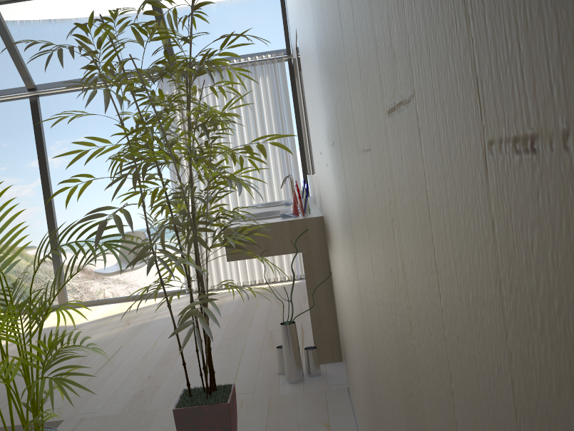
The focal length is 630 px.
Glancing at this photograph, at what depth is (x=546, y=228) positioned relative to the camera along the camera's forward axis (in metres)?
0.30

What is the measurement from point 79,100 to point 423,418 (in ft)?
52.8

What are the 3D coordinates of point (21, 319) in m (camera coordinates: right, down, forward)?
(-0.88, 0.34, 2.07)

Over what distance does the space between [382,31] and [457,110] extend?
28 cm

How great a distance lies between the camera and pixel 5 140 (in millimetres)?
14884

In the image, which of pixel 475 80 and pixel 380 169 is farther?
pixel 380 169

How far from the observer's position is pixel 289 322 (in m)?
3.12

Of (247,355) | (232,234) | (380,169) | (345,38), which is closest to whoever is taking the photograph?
(380,169)

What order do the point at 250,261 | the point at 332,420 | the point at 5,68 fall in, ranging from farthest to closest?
the point at 5,68
the point at 250,261
the point at 332,420

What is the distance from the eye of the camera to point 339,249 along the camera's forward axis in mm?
2113

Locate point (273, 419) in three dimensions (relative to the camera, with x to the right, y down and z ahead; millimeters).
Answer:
(-59, 861, 2710)

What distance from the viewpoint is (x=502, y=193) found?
1.17ft

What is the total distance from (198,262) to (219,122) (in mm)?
515

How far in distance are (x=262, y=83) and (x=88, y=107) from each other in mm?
11104

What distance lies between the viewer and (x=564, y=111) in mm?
262

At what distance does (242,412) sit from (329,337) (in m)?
0.72

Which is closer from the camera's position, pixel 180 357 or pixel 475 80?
pixel 475 80

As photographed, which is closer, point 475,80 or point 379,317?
point 475,80

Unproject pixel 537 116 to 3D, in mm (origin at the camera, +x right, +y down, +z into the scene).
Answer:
(114, -45, 290)

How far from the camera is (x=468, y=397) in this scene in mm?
510

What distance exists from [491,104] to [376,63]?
418 mm

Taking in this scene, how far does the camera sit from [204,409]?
7.23ft

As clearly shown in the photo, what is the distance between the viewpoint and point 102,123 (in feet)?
51.7
